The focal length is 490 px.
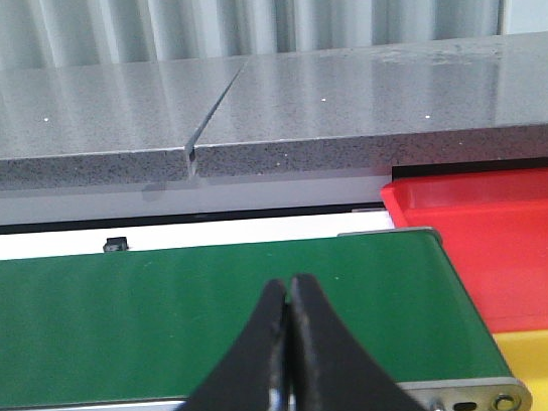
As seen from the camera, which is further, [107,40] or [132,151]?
[107,40]

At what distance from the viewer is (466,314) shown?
0.972 ft

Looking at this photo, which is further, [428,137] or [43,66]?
[43,66]

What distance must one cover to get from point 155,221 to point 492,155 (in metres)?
0.38

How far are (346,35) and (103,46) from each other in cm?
55.1

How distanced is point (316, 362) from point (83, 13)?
1.21 metres

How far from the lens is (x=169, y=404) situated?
10.26 inches

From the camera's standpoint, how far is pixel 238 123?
0.60 metres

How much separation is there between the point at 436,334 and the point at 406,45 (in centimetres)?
86.7

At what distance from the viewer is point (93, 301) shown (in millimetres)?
342

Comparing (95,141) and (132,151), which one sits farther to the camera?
(95,141)

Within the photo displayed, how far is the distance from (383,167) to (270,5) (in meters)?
0.68

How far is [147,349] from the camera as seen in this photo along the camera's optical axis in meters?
0.29

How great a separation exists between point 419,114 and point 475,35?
635 mm

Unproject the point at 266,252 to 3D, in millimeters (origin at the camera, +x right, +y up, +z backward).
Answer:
(-6, -35, -376)

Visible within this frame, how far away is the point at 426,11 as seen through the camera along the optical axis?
3.477 feet

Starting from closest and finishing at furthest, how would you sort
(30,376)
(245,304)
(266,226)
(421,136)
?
(30,376), (245,304), (421,136), (266,226)

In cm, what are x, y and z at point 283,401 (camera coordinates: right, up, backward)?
(0.1, -2.7, -7.1)

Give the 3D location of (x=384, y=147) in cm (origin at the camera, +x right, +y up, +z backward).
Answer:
(11.8, 6.2, -52.4)

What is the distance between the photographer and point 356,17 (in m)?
1.08

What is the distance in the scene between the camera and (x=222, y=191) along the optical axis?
56.6cm

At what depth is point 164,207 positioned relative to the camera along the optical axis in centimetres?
58.1

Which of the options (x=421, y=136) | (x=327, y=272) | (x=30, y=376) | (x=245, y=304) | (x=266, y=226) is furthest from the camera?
(x=266, y=226)
